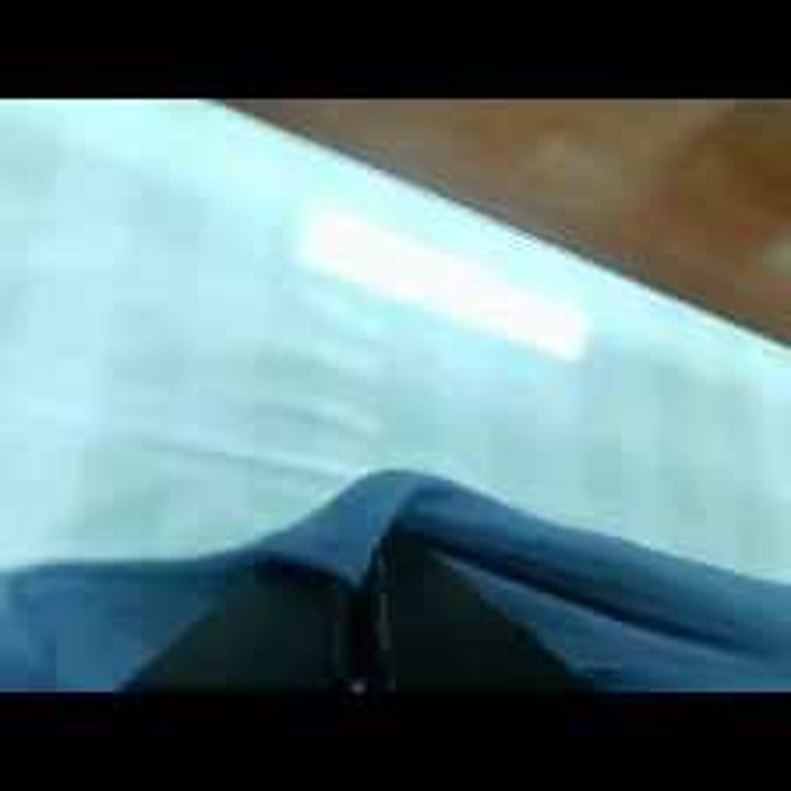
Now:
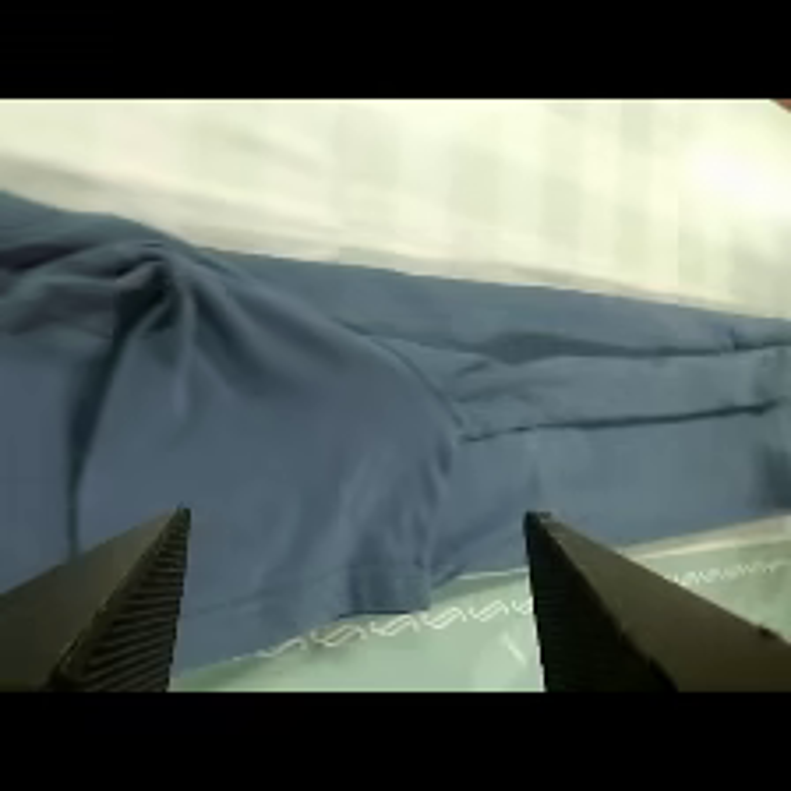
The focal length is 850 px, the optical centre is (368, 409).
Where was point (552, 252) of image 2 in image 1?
[600, 510]
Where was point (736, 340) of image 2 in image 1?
out of view
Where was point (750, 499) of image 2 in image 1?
out of view
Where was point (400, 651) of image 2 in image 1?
out of view
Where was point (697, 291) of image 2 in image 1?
[762, 549]
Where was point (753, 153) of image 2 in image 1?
out of view
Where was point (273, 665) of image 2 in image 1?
out of view
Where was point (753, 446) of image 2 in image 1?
out of view
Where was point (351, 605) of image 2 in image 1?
out of view
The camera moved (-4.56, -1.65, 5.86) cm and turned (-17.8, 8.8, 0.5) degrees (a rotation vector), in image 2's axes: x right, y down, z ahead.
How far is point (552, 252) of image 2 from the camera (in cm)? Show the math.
Match in image 1: (600, 510)
Lens distortion: small
With the camera's turn undone = (600, 510) rotated by (17.8, -8.8, -0.5) degrees = (465, 242)
Shift in x = 465 - 552 = -87 px
Pixels from centre = 465 - 368 = 97 px
Depth = (focal length * move right - pixels from centre * move ahead) / shift = (850 * (-4.56) - 97 * 5.86) / (-87) = (-3876 - 568.42) / (-87) = -4444.42 / (-87) = 51.1 cm
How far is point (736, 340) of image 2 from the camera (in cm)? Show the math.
Match in image 1: out of view, so can't triangulate
Depth ~ 65.0 cm
